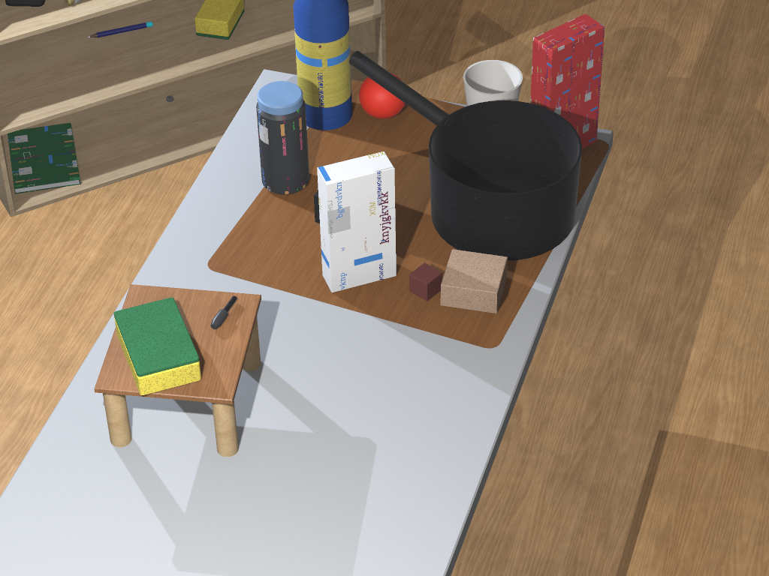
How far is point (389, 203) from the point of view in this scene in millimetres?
2446

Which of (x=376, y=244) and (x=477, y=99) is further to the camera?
(x=477, y=99)

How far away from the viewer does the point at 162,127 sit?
3.783 m

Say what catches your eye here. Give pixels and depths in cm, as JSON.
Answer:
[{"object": "sponge", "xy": [157, 346], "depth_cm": 224.1}]

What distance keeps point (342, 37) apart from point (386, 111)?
134 mm

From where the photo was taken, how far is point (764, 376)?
128.40 inches

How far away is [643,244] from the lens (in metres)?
3.518

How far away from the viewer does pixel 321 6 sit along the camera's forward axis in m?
2.634

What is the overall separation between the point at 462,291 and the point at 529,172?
289 mm

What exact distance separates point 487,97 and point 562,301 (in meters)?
0.820

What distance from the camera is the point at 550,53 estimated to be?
8.433 feet

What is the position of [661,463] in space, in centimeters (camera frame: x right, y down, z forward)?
(44.3, 28.2, 311.9)

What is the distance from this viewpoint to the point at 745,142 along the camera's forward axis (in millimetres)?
3734

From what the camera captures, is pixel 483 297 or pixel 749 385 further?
pixel 749 385

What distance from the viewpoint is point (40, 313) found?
11.176 feet

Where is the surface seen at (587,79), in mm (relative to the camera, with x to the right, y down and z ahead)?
(276, -283, 2644)

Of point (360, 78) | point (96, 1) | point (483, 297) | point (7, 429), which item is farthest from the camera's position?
point (360, 78)

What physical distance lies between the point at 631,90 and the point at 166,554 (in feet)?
6.414
